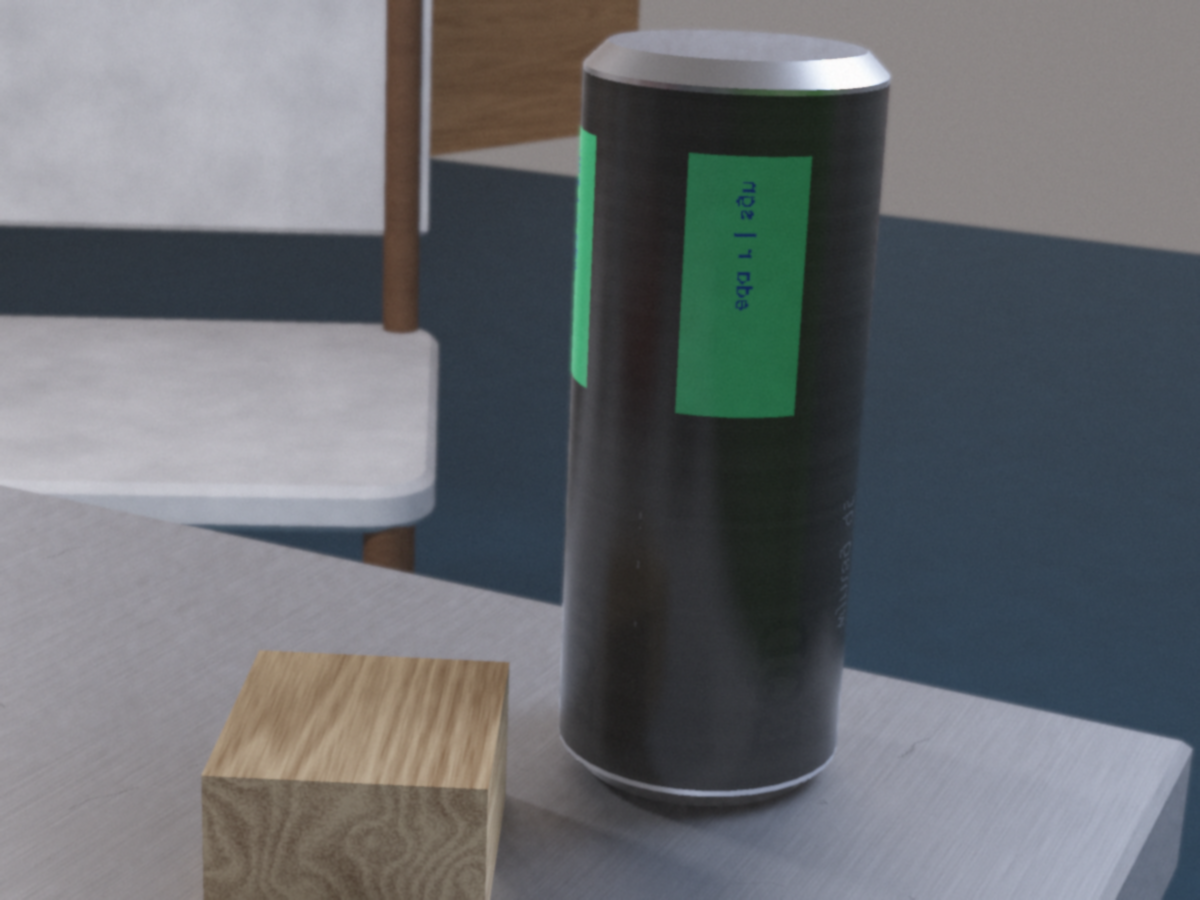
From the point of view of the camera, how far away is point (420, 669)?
1.224ft

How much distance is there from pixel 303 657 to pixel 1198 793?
68.62 inches

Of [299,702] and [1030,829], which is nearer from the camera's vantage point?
[299,702]

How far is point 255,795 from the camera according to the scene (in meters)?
0.331

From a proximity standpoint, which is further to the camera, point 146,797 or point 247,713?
point 146,797

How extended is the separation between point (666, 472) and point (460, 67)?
4.936 meters

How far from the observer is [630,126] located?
13.80 inches

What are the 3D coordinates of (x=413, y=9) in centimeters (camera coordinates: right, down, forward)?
(-14.0, -33.1, 159.1)

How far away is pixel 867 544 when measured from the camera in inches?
102.73

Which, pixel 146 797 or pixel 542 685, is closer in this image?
pixel 146 797

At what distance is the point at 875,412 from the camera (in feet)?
10.414

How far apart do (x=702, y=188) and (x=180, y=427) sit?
3.594 ft

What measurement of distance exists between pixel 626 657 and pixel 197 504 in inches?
37.32

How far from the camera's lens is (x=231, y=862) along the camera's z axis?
33.4cm

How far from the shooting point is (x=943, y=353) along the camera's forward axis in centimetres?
353.2

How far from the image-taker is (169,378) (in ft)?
4.967

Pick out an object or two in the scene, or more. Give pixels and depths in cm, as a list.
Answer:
- block [358, 780]: 33.1 cm

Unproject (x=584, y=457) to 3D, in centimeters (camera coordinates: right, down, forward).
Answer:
(-0.3, 0.1, 37.5)
